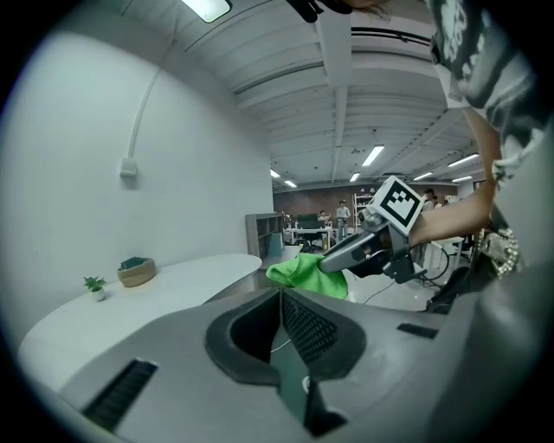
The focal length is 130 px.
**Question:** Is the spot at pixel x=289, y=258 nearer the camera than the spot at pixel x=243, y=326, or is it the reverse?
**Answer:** spot at pixel x=243, y=326

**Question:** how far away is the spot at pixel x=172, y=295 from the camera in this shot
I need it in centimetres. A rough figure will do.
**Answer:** 37

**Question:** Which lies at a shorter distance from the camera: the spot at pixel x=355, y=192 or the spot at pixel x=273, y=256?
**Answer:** spot at pixel x=273, y=256

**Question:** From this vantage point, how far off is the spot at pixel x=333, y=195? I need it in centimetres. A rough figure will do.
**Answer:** 495

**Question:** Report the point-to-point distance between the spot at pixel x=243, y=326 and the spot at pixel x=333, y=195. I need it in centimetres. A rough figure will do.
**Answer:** 548

